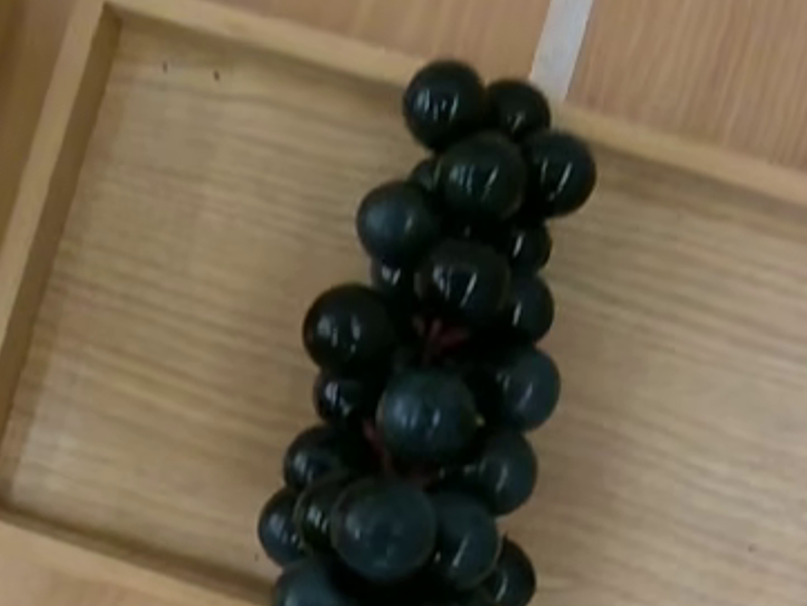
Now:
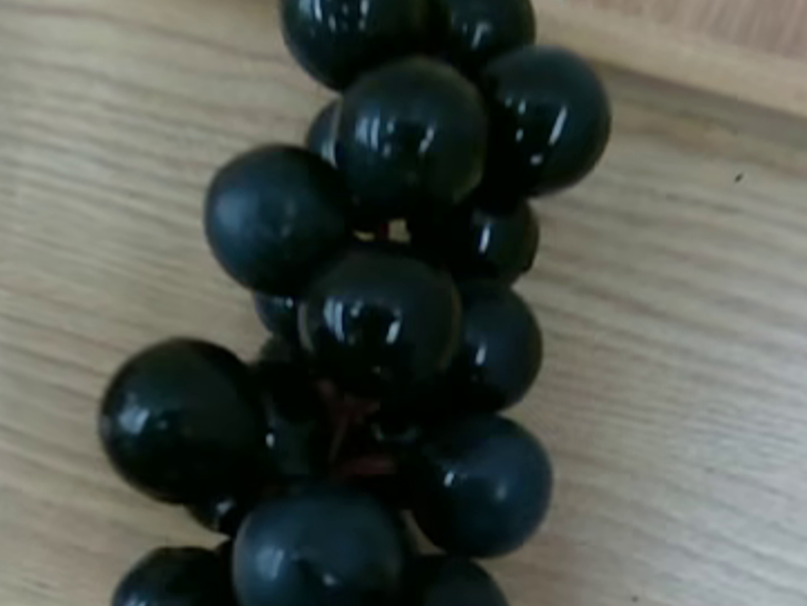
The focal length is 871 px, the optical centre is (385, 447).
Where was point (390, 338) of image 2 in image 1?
[469, 289]
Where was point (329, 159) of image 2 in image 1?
[431, 190]
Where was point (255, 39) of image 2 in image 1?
[366, 120]
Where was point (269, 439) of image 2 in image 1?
[395, 347]
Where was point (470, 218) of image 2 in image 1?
[510, 231]
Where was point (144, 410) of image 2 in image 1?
[332, 321]
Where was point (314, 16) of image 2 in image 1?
[424, 108]
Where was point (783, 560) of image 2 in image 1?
[710, 471]
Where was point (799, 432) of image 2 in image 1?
[719, 385]
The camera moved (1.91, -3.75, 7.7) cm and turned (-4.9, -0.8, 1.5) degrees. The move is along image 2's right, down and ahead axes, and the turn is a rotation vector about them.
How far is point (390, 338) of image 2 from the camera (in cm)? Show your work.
In image 1: (469, 289)
Lens distortion: small
With the camera's turn undone = (469, 289) rotated by (4.9, 0.8, -1.5) degrees = (478, 208)
Parallax in y = 208 - 338 = -130 px
Pixels from centre = 208 - 447 = -239 px
Depth = (focal length * move down - pixels from centre * move ahead) / parallax = (871 * (-3.75) - (-239) * 7.7) / (-130) = (-3266.25 - (-1840.3)) / (-130) = -1425.95 / (-130) = 11.0 cm
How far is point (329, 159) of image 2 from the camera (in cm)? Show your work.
In image 1: (431, 190)
Lens distortion: small
With the camera's turn undone = (431, 190) rotated by (4.9, 0.8, -1.5) degrees = (437, 105)
Parallax in x = 437 - 329 = 108 px
Pixels from centre = 437 - 385 = 52 px
Depth = (focal length * move right - pixels from centre * move ahead) / parallax = (871 * 1.91 - 52 * 7.7) / 108 = (1663.61 - 400.4) / 108 = 1263.21 / 108 = 11.7 cm
